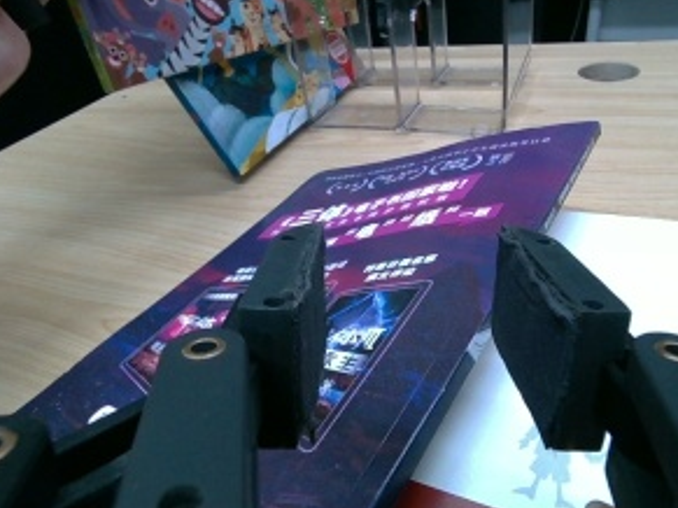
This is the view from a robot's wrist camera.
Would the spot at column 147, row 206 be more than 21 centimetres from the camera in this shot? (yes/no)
yes
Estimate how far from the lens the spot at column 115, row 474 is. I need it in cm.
Depth: 6.6 centimetres.
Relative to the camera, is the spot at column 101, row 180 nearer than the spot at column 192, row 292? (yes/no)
no
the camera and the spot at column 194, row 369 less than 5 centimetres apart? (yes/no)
no
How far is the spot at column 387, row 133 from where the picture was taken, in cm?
Around 39.9 centimetres.
